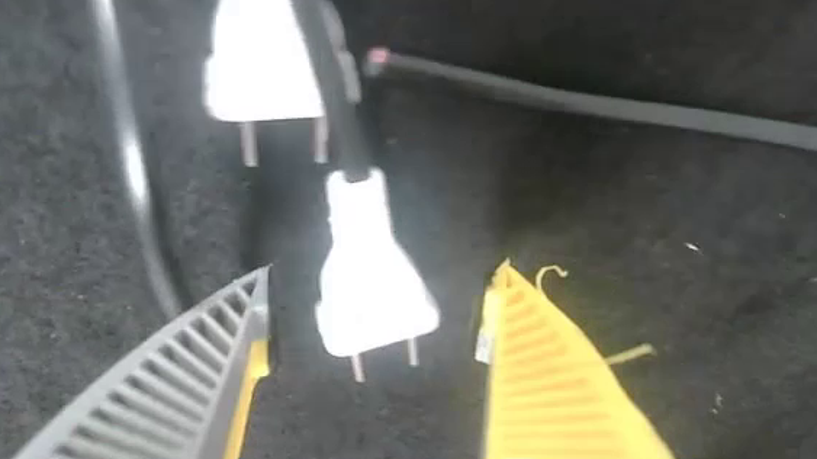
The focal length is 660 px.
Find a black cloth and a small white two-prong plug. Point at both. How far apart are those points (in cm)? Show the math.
Black cloth: at (9, 144), depth: about 11.0 cm
Small white two-prong plug: at (378, 291), depth: about 12.3 cm
Difference across the image: about 6.7 cm
Depth difference = 12.3 - 11.0 = 1.3 cm
Distance = sqrt(difference across the image^2 + depth difference^2) = sqrt(6.7^2 + 1.3^2) = 6.8 cm
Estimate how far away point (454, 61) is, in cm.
11.2
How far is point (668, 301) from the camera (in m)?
0.148
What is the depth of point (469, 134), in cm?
12.0
